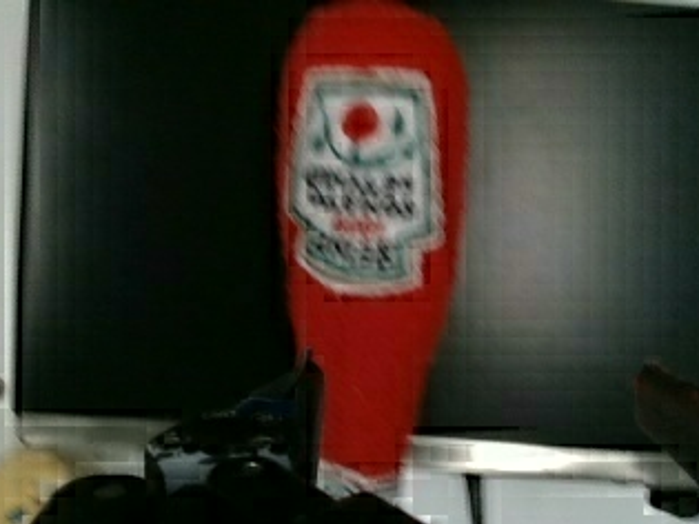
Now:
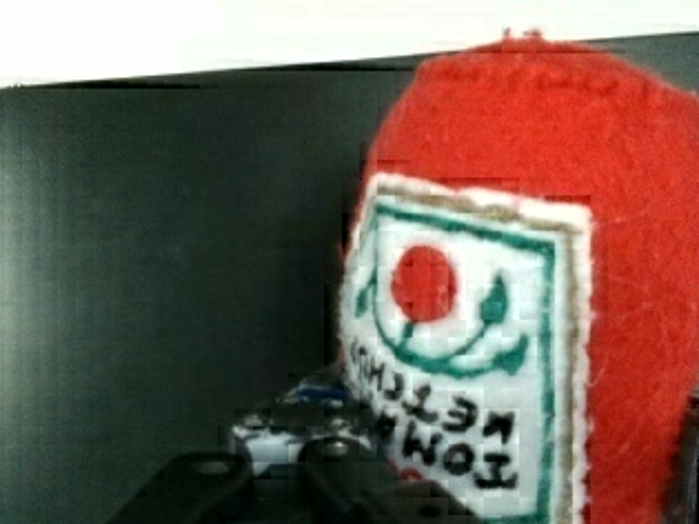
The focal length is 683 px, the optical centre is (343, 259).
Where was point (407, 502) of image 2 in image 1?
on the gripper
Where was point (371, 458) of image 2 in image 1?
on the gripper
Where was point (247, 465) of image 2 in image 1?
on the gripper
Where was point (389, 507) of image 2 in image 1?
on the gripper
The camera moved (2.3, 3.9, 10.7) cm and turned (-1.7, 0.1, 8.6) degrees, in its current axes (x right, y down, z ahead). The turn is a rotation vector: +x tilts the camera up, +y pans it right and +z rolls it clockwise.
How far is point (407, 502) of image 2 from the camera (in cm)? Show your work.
Same point in image 1: it moves with the camera, so can't triangulate
Depth ≈ 8.5 cm
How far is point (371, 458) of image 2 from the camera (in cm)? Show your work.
Same point in image 1: it moves with the camera, so can't triangulate
Depth ≈ 10.7 cm
